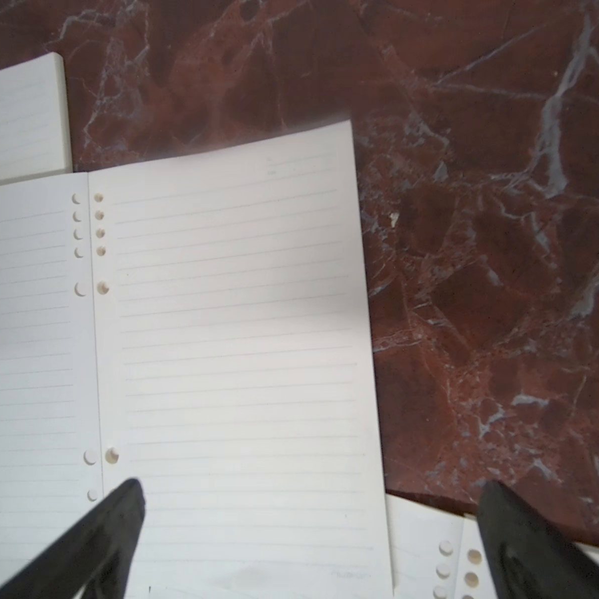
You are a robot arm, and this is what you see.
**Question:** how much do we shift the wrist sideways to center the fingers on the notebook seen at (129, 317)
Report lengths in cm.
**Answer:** Roughly 10.3 centimeters left for the notebook seen at (129, 317).

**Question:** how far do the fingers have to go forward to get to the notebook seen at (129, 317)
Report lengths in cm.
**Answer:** 10.2 centimeters or so.

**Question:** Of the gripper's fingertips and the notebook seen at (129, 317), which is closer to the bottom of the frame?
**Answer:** The gripper's fingertips are nearer the bottom of the frame than the notebook seen at (129, 317).

